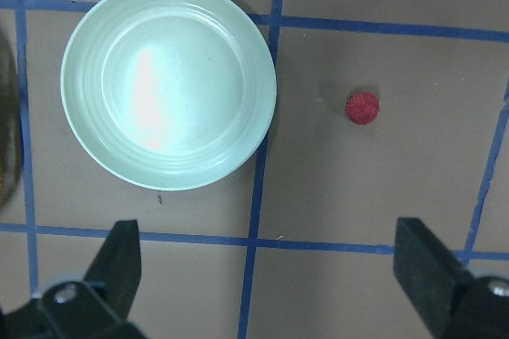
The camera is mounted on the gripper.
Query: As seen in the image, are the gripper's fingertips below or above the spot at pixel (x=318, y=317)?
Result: above
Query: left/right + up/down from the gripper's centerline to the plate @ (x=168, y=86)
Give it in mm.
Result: left by 83, up by 26
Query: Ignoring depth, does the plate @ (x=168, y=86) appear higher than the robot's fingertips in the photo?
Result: yes
